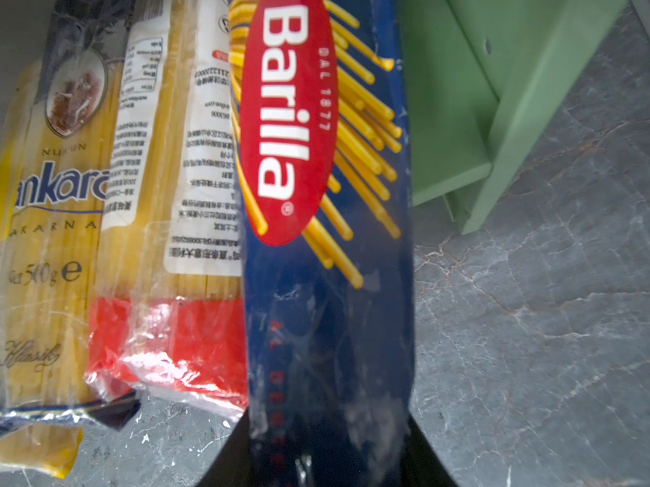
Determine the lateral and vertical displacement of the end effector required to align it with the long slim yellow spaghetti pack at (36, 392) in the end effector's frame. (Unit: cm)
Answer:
Left by 13.5 centimetres / down by 2.7 centimetres
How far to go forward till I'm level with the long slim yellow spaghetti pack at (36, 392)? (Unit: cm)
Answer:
Around 2.4 centimetres
